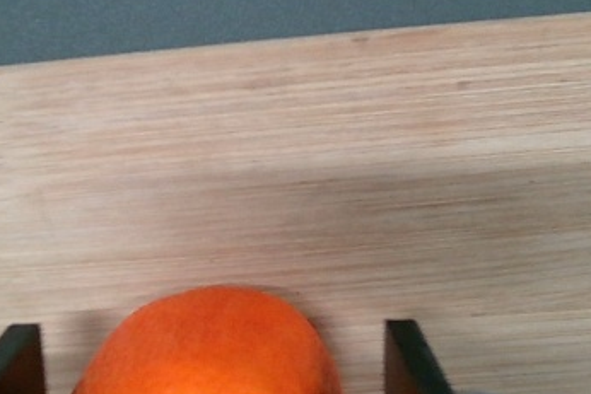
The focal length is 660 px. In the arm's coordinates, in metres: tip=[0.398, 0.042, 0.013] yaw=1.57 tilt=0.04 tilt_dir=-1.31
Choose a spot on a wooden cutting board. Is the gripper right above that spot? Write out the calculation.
Wooden cutting board: pixel (566, 191)
Going straight down, the gripper lands at: (216, 371)
Gap right in the picture ~ 0.088 m
Gap up in the picture ~ 0.042 m
Picture right, in the arm's axes = (cos(yaw), sin(yaw)) = (cos(1.57), sin(1.57)) = (0.001, 1.000)
Picture up, in the arm's axes = (-sin(yaw), cos(yaw)) = (-1.000, 0.001)
Move = gap right * picture right + gap up * picture up = 0.088 * (0.001, 1.000) + 0.042 * (-1.000, 0.001) = (-0.042, 0.088) m
New position = tip + move = (0.398, 0.042) + (-0.042, 0.088) = (0.356, 0.130) m
Distance to move = sqrt((-0.042)**2 + 0.088**2) = 0.098 m
Lined up (within 0.02 m)? 0.098 >= 0.02, so no
